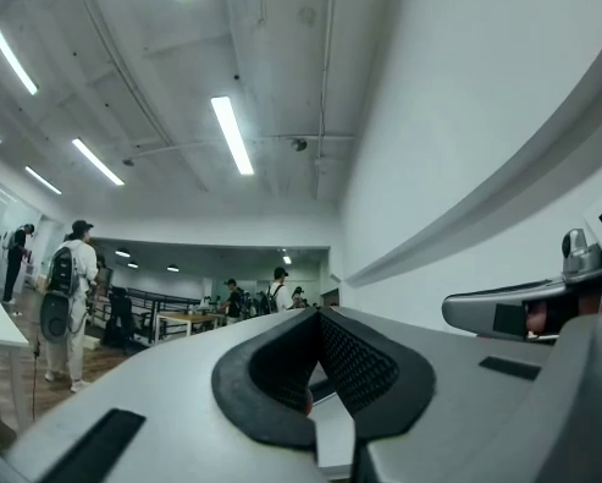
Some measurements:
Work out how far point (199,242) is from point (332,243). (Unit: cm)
roughly 251 centimetres
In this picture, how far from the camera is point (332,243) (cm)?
roughly 327 centimetres
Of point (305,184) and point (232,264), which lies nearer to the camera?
point (305,184)
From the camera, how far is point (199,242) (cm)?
roughly 336 centimetres
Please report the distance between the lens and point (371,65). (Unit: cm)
roughly 121 centimetres
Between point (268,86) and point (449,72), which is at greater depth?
point (268,86)
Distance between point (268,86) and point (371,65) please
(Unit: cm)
roughly 113 centimetres
